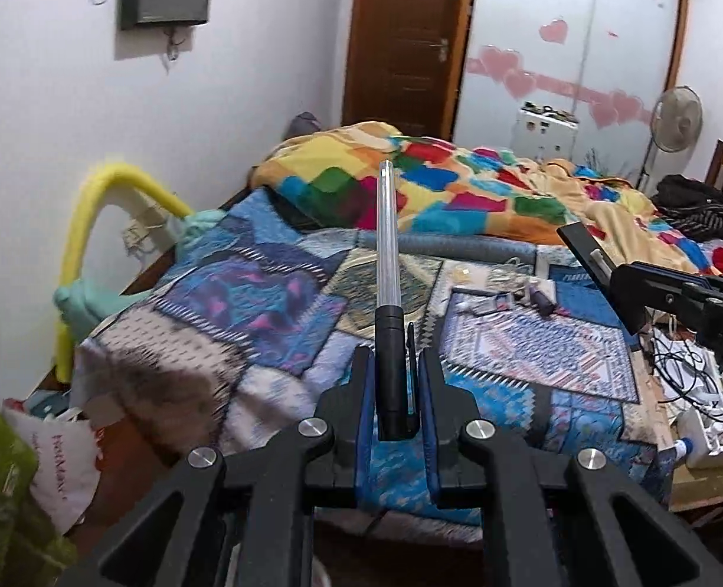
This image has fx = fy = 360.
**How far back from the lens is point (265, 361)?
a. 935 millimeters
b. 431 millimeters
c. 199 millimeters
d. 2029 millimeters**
b

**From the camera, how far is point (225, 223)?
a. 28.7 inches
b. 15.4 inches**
a

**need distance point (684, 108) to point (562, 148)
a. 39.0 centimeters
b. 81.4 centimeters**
b

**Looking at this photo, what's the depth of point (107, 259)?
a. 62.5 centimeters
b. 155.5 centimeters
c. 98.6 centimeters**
c

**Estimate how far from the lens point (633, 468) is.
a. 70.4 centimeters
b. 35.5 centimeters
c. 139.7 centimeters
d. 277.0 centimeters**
b

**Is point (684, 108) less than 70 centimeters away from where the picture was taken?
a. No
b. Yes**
a

